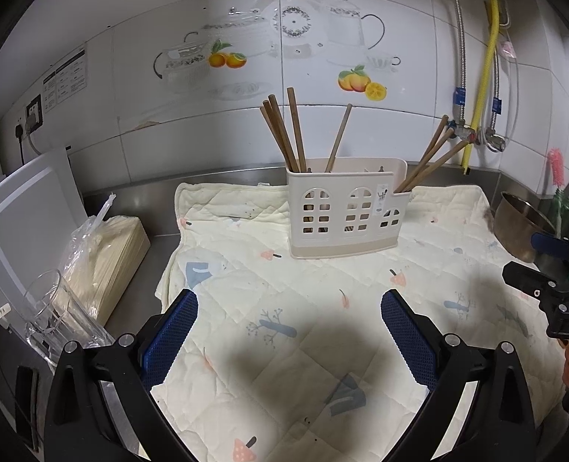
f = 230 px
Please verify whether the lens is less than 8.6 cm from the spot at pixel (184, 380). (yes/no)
no
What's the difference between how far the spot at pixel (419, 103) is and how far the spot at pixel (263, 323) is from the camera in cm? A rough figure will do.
That's about 10 cm.
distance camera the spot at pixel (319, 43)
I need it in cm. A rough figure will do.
Looks like 29 cm.
